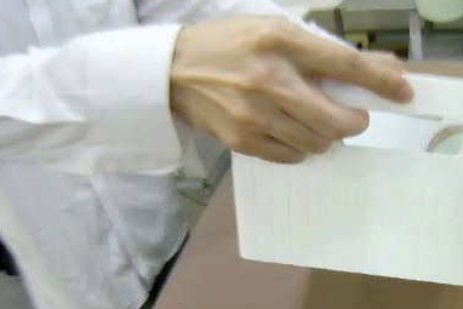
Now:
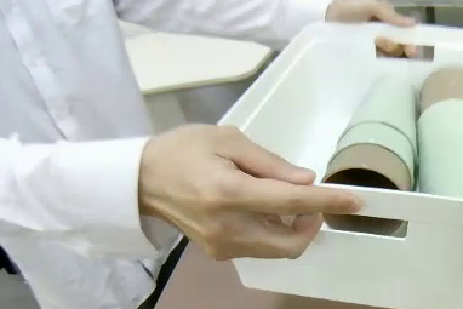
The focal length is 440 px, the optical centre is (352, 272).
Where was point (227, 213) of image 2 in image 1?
moved
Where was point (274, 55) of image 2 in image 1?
hidden
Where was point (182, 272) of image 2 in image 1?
[181, 273]
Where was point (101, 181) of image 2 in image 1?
moved
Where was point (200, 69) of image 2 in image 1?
hidden
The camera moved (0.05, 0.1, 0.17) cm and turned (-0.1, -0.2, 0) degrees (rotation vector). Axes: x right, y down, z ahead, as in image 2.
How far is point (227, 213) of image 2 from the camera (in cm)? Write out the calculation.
Same point in image 1: it moved, so can't triangulate
Estimated depth ~ 25.7 cm
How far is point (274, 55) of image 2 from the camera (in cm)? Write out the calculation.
Same point in image 1: hidden, so can't triangulate
Estimated depth ~ 115.9 cm
